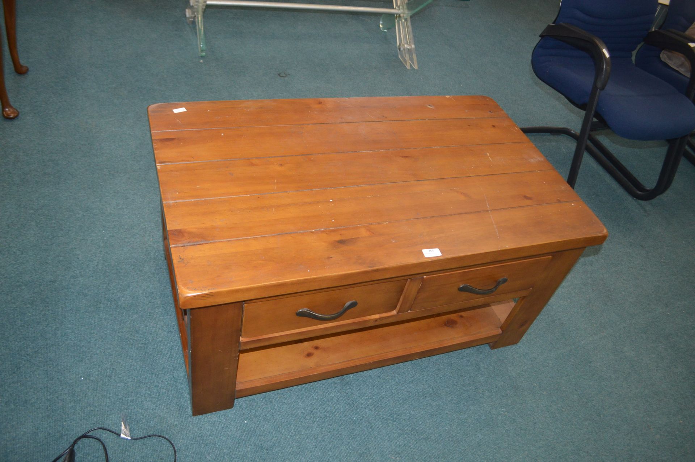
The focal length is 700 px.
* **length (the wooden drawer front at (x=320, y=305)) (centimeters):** 35
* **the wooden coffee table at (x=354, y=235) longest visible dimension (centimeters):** 99
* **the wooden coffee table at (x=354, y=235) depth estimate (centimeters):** 150
